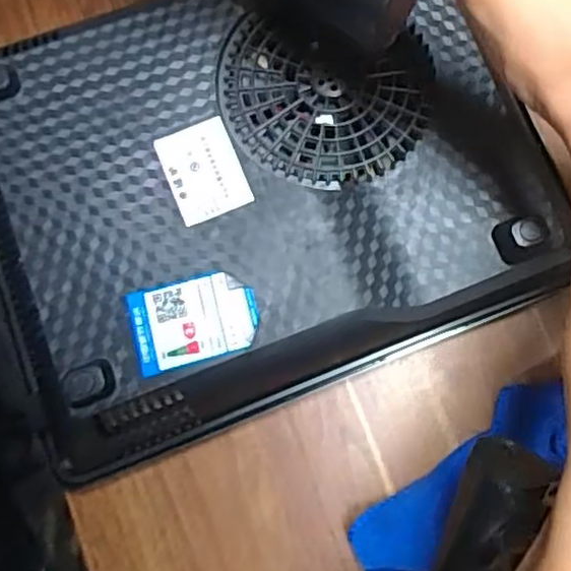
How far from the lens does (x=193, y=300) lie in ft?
1.25

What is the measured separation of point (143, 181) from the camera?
396 mm

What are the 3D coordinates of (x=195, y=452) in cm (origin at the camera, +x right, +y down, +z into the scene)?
(-5.1, 9.8, 42.2)

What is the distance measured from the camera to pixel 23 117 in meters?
0.41

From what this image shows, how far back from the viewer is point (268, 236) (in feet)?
1.26

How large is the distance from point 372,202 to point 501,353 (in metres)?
0.12

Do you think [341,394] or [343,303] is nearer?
[343,303]

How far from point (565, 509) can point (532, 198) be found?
0.742 ft

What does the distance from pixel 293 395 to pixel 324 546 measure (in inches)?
3.38

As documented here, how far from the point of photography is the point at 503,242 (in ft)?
1.24

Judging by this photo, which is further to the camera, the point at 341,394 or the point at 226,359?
the point at 341,394

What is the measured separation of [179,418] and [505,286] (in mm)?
203

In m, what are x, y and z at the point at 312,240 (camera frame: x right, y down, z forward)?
(0.015, -0.026, 0.380)

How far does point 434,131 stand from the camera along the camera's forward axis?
38.8 centimetres

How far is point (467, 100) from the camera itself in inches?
15.24

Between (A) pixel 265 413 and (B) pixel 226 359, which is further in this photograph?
(A) pixel 265 413

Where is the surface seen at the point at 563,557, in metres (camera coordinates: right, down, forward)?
(0.081, 0.079, 0.194)

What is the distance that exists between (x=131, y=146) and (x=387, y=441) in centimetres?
22.8

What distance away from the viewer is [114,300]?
0.39m

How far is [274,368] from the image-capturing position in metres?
0.39

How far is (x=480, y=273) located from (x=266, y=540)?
19.6 centimetres
